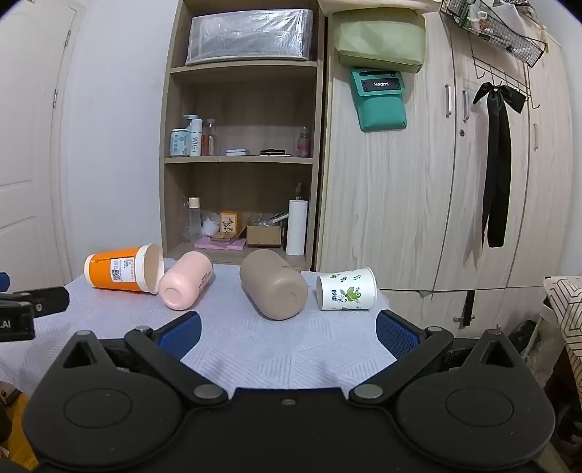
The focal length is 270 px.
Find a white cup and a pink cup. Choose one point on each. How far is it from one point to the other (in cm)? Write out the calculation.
White cup: pixel (348, 289), depth ≈ 38.9 cm
Pink cup: pixel (188, 276), depth ≈ 37.3 cm
Gap across the image ≈ 23.3 cm
Depth gap = 38.9 − 37.3 = 1.6 cm
Total distance = √(gap across the image² + depth gap²) = √(23.3² + 1.6²) = 23.4 cm
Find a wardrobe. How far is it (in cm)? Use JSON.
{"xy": [403, 196], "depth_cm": 70.6}
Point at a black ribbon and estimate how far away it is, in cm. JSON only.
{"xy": [498, 176], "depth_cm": 56.6}
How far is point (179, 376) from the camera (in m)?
0.06
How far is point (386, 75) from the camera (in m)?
0.56
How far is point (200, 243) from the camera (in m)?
0.92
